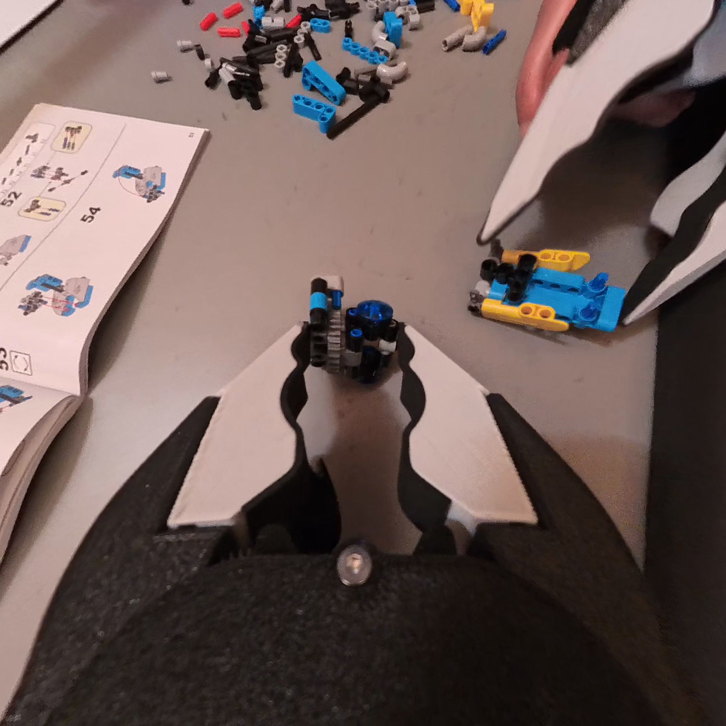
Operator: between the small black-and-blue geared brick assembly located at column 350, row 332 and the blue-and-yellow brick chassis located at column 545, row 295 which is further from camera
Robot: the blue-and-yellow brick chassis
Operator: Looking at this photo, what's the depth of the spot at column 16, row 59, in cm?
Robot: Roughly 23.1 cm from the viewpoint.
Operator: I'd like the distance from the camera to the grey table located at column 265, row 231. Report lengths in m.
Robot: Approximately 0.190 m.
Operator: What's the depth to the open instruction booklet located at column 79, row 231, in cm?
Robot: Depth: 18.3 cm.
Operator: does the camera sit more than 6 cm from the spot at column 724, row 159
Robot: yes
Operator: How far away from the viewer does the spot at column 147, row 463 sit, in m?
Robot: The depth is 0.073 m.
